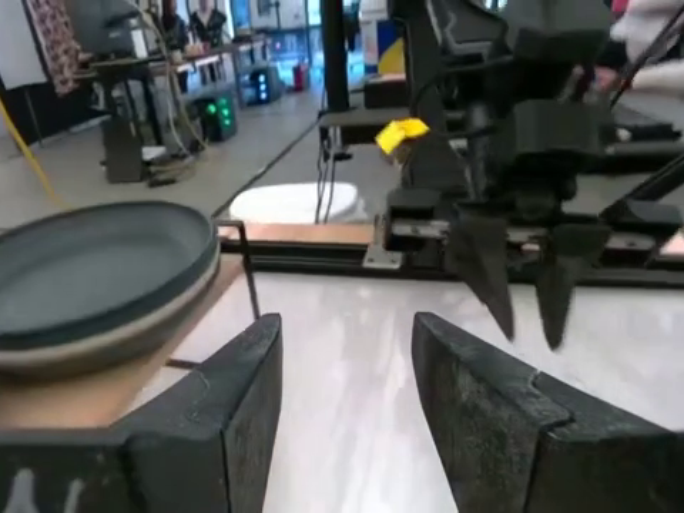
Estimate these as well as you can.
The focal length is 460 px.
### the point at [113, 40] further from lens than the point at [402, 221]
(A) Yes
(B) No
(A)

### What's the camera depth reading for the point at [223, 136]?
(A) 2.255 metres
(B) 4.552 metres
(B)

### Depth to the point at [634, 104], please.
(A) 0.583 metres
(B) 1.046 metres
(B)

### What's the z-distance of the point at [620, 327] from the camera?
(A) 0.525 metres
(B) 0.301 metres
(A)

